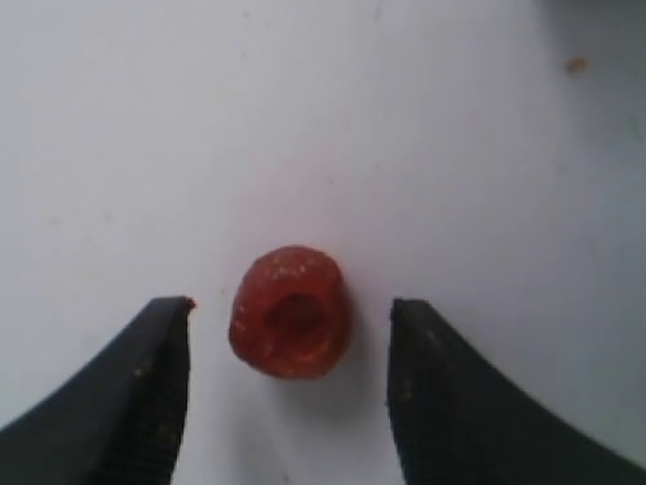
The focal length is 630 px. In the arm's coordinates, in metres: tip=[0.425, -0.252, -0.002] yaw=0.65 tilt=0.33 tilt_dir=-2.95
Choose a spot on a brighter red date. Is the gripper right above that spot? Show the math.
Brighter red date: at (291, 312)
Spot straight below the gripper: (297, 343)
Error right in the image ≈ -0.002 m
Error up in the image ≈ 0.005 m
Image right, in the arm's axes = (cos(yaw), sin(yaw)) = (cos(0.65), sin(0.65)) = (0.796, 0.605)
Image up, in the arm's axes = (-sin(yaw), cos(yaw)) = (-0.605, 0.796)
Move = error right · image right + error up · image up = -0.002 · (0.796, 0.605) + 0.005 · (-0.605, 0.796) = (-0.005, 0.003) m
Goal = tip + move = (0.425, -0.252) + (-0.005, 0.003) = (0.420, -0.249) m
Length of the move = √((-0.005)² + 0.003²) = 0.006 m
Lined up (within 0.02 m)? 0.006 < 0.02, so yes
